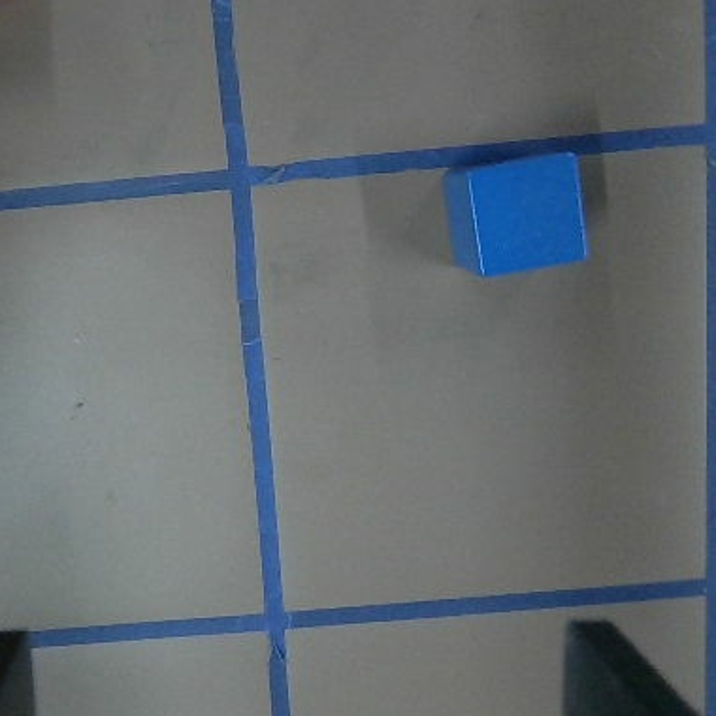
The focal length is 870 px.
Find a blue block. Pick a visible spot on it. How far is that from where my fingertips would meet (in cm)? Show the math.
Where the fingertips would meet: pixel (294, 651), depth ≈ 16.0 cm
Blue block: pixel (515, 211), depth ≈ 39.1 cm
Forward = object depth - fingertip depth = 39.1 - 16.0 = 23.1 cm
Right of the fingertips ≈ 11.5 cm
Down from the fingertips ≈ -11.0 cm
Distance = sqrt(forward^2 + right^2 + down^2) = sqrt(23.1^2 + 11.5^2 + (-11.0)^2) = 28.1 cm
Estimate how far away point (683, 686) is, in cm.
47.9
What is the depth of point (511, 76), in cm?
43.0
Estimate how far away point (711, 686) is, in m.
0.479
